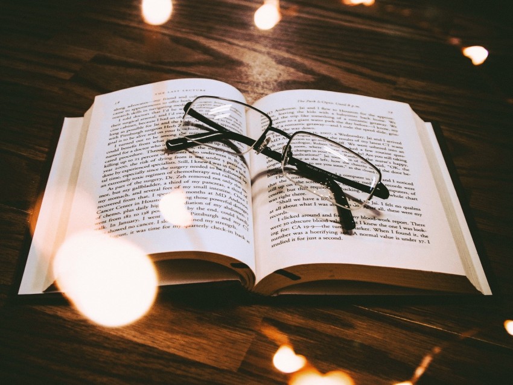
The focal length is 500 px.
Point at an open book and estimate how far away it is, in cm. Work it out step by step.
Position in the image: (258, 198)
Edges: (51, 177), (464, 220)
Apparent span = √((464 − 51)² + (220 − 177)²) = 415 px
Real span ≈ 24.6 cm
Distance from the camera = focal length × real span ÷ apparent span = 500 × 24.6 ÷ 415 = 29.6 cm
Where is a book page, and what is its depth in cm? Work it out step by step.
Position in the image: (376, 222)
Edges: (248, 122), (463, 271)
Apparent span = √((463 − 248)² + (271 − 122)²) = 262 px
Real span ≈ 15.8 cm
Distance from the camera = focal length × real span ÷ apparent span = 500 × 15.8 ÷ 262 = 30.2 cm
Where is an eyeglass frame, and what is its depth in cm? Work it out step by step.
Position in the image: (279, 157)
Edges: (183, 117), (384, 198)
Apparent span = √((384 − 183)² + (198 − 117)²) = 217 px
Real span ≈ 13.7 cm
Distance from the camera = focal length × real span ÷ apparent span = 500 × 13.7 ÷ 217 = 31.6 cm
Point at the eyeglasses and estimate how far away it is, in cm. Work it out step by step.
Position in the image: (294, 157)
Edges: (184, 108), (387, 195)
Apparent span = √((387 − 184)² + (195 − 108)²) = 221 px
Real span ≈ 14.2 cm
Distance from the camera = focal length × real span ÷ apparent span = 500 × 14.2 ÷ 221 = 32.1 cm
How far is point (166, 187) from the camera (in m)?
0.29
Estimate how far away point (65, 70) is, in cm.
39.4
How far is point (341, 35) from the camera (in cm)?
44.3
